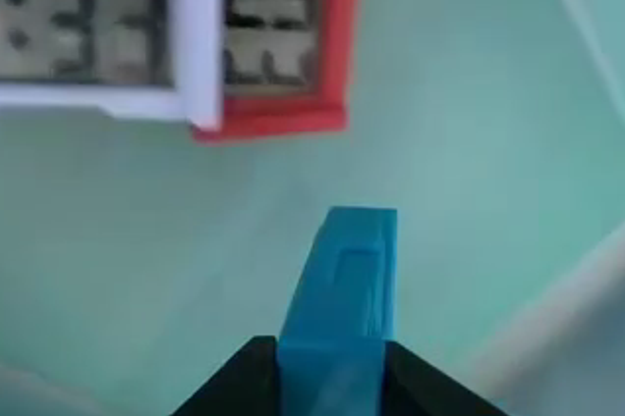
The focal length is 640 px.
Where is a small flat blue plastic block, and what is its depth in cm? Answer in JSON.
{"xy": [329, 358], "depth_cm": 8.4}
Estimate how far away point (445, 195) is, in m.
0.182
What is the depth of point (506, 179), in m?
0.186
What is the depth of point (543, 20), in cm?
15.9
